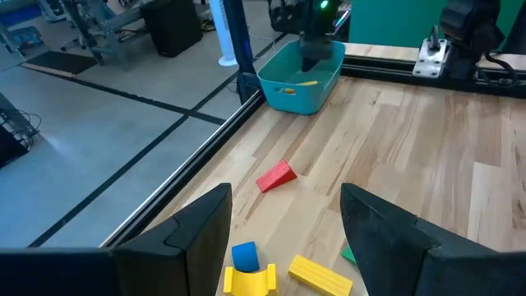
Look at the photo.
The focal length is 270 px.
- tip-to-blue bar block near 243,251 offset: 38 mm to the left, 182 mm down, 179 mm forward.
- approach-axis distance from fingertips to the small red block near 280,175: 292 mm.
